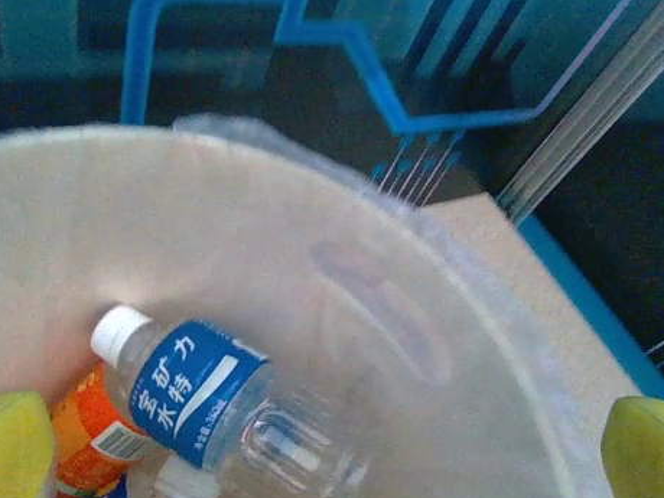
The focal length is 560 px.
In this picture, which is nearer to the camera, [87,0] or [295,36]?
[87,0]

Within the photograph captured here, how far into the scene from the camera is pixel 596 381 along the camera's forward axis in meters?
0.642

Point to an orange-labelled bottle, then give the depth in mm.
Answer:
(94, 442), 312 mm

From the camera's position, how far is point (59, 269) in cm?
26.0

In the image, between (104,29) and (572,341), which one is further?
(572,341)

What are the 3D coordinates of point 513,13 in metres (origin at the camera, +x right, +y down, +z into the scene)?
(0.160, -0.208, 0.488)

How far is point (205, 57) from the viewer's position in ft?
1.226

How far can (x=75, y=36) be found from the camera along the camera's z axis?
31.9 cm

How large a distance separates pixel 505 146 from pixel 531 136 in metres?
0.040

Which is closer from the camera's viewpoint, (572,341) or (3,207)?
(3,207)

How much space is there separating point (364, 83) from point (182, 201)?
0.878 ft

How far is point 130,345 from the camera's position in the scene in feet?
0.960

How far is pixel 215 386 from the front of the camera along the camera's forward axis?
0.266 meters

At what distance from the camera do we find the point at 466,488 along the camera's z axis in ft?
0.779

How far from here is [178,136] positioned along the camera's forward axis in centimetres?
22.8

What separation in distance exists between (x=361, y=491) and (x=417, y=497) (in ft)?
0.091

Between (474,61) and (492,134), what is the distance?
14.9 cm

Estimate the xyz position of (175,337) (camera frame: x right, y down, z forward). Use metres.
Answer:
(-0.079, 0.044, 0.283)

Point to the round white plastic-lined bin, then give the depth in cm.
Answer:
(491, 350), 22.7 cm
